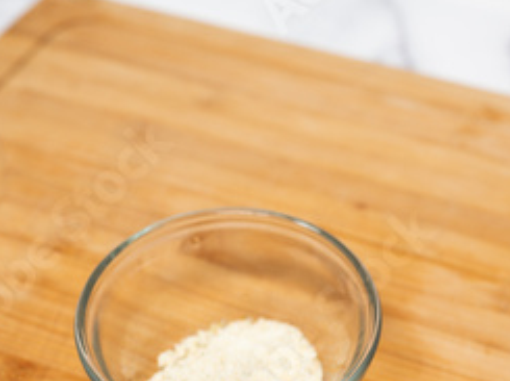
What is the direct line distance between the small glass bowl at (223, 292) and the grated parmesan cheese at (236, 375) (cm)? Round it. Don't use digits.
five centimetres
